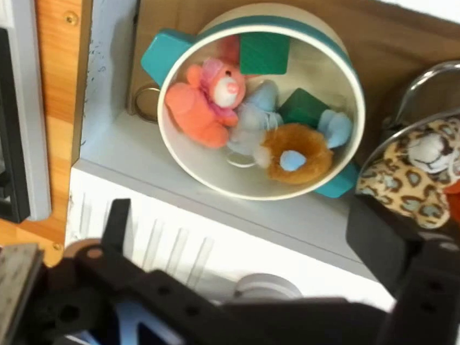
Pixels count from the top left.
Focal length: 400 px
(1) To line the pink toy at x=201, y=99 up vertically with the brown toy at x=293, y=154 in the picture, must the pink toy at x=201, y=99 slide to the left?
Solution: no
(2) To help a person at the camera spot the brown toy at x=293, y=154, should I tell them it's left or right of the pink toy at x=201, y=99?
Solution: right
